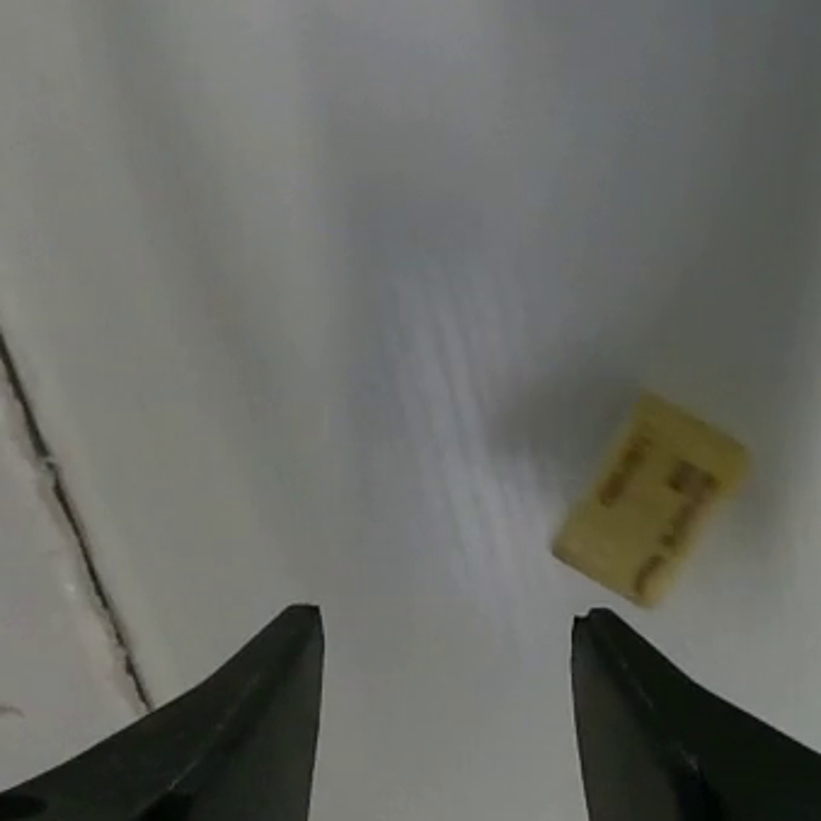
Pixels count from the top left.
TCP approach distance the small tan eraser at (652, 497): 2.4 centimeters.
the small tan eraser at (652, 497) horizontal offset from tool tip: 3.5 centimeters to the right.
